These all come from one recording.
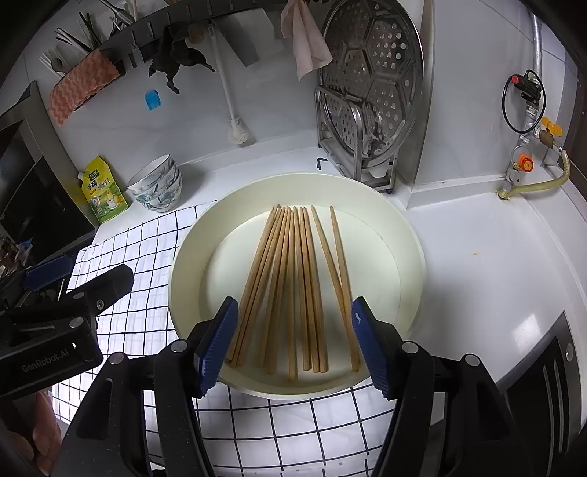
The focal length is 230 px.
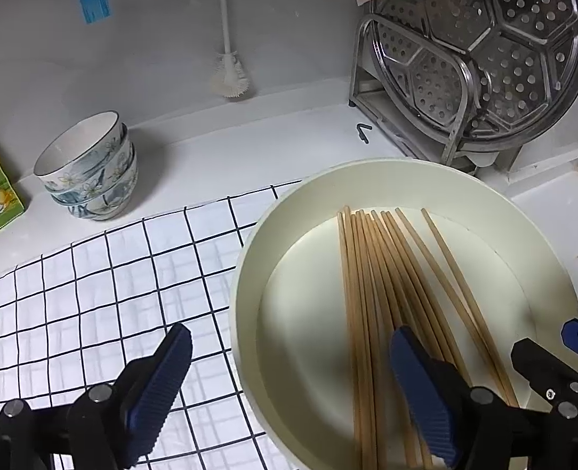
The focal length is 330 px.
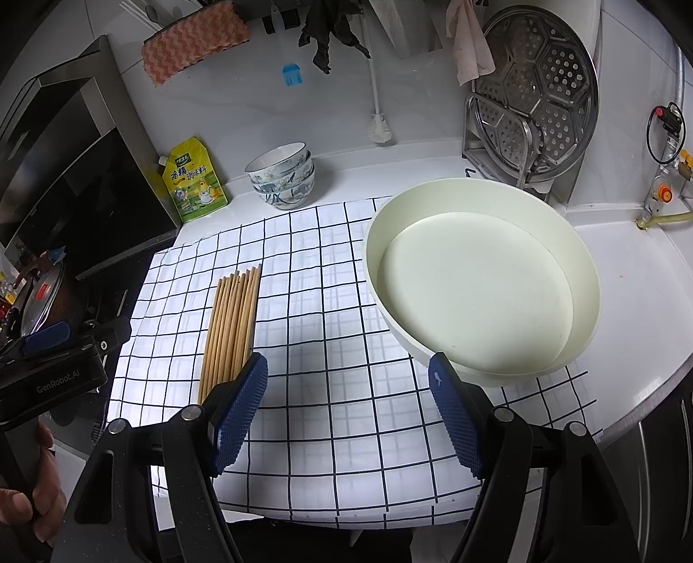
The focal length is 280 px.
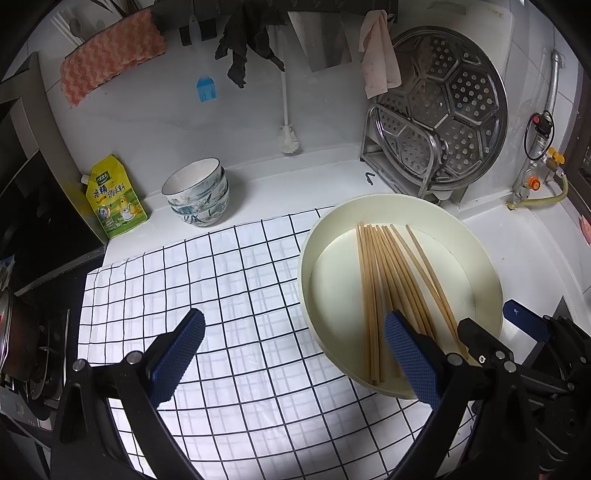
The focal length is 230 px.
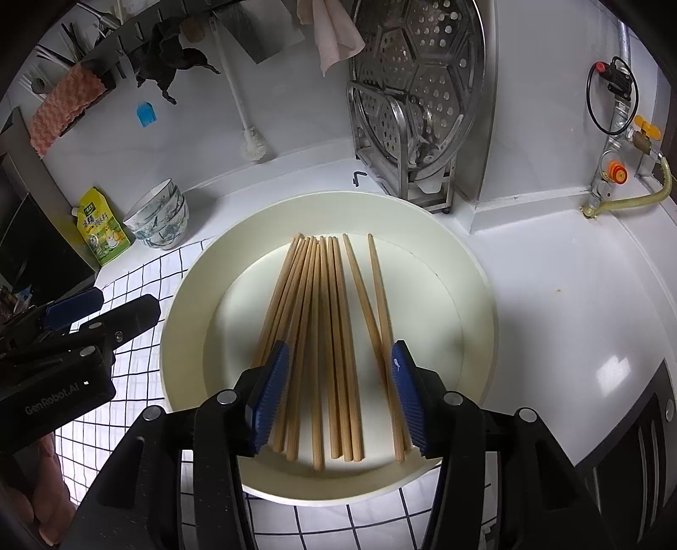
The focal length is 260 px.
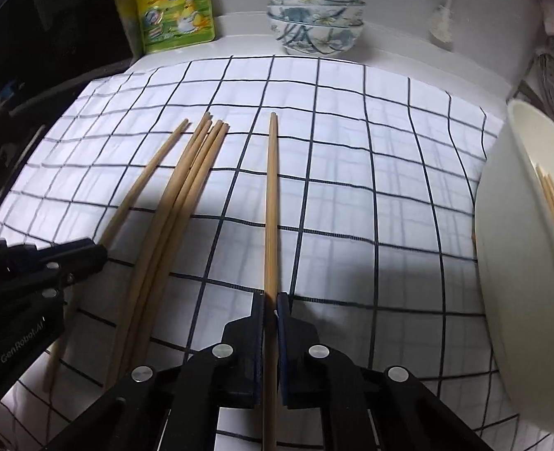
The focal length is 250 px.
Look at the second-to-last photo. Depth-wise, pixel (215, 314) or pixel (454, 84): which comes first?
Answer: Pixel (454, 84).
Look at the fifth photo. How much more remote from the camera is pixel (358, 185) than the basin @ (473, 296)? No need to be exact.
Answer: 212 mm.
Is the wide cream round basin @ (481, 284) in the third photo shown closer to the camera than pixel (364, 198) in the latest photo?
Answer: No.
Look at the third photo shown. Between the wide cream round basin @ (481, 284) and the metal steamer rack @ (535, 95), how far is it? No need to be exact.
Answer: 311 mm.
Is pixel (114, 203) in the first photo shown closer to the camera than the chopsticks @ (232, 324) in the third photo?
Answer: No.
